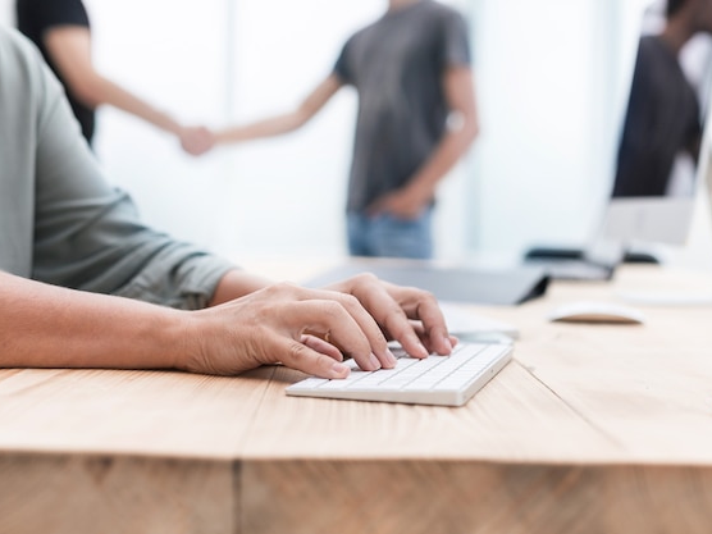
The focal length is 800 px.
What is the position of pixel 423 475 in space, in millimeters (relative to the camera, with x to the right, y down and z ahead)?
(33, 102, 392)

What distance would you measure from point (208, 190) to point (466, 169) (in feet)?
4.12

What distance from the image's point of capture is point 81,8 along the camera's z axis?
1.94 metres

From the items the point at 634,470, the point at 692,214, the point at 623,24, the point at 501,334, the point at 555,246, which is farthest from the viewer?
the point at 623,24

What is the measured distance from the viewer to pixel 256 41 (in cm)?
382

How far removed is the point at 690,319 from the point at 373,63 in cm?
142

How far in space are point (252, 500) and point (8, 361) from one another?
32cm

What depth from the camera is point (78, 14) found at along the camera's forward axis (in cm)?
193

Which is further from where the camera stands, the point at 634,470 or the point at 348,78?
the point at 348,78

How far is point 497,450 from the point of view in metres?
0.41

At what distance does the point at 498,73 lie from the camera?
3.78 m

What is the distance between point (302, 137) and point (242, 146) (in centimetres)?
31

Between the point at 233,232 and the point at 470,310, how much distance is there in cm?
290

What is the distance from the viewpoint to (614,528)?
0.39m

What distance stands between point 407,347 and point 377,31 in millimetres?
1742

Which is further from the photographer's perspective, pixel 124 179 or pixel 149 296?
pixel 124 179

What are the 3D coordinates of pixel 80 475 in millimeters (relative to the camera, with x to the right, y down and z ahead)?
(-136, 103, 394)

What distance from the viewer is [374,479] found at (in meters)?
0.39

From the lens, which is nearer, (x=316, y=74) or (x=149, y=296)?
(x=149, y=296)

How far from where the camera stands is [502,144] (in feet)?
12.4

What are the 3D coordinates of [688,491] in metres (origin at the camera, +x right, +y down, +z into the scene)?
(0.16, 0.11, 0.39)

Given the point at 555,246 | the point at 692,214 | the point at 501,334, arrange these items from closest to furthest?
the point at 501,334, the point at 692,214, the point at 555,246

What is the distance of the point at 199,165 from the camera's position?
155 inches
